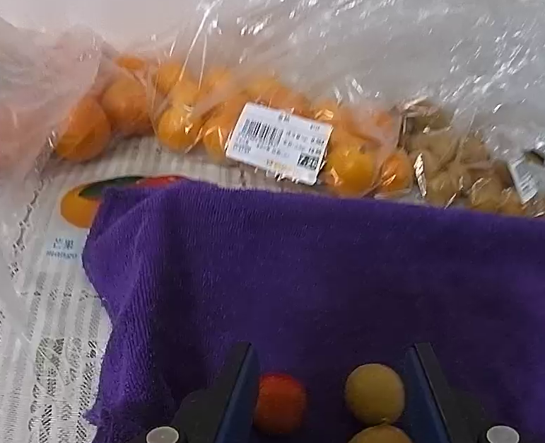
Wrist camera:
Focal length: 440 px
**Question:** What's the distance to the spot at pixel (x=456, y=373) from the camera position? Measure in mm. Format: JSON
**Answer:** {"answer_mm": 184}

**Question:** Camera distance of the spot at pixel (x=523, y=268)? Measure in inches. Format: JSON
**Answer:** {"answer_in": 9.2}

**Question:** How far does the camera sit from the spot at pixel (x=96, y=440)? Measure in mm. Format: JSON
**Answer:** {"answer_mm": 104}

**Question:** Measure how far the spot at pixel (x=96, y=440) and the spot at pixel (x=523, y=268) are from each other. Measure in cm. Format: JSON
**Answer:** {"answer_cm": 24.4}

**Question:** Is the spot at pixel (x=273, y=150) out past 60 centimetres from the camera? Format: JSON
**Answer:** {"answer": false}

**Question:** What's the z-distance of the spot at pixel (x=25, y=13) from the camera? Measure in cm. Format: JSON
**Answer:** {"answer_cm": 27.6}

